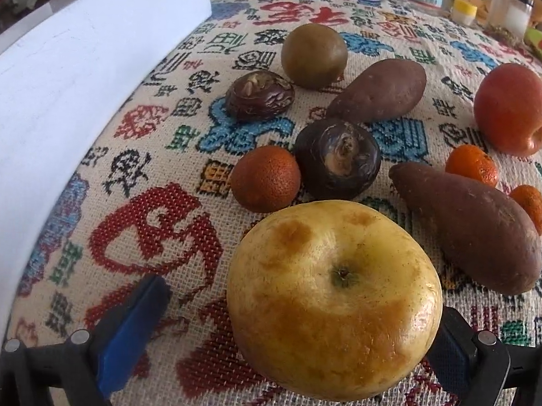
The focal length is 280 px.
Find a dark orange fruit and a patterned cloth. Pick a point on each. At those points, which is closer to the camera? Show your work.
Dark orange fruit: pixel (264, 181), depth ≈ 11.6 cm
Patterned cloth: pixel (148, 202), depth ≈ 13.9 cm
Depths: 11.6 < 13.9
Answer: dark orange fruit
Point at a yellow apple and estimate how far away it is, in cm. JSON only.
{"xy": [335, 298], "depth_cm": 6.1}
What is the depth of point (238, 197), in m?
0.124
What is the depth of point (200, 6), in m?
0.279
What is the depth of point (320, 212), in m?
0.077
